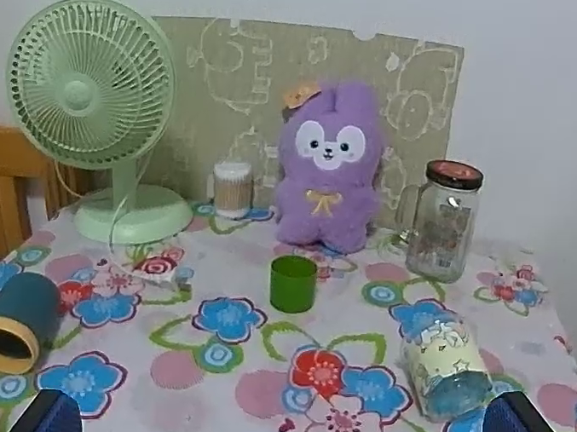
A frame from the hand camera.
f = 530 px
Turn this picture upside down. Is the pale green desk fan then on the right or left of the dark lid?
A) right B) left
A
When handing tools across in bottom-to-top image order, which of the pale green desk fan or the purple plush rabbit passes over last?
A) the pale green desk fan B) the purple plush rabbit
A
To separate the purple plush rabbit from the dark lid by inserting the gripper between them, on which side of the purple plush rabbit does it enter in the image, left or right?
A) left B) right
B
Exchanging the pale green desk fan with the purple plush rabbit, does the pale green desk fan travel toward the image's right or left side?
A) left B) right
B
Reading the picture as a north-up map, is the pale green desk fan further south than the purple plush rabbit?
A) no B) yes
A
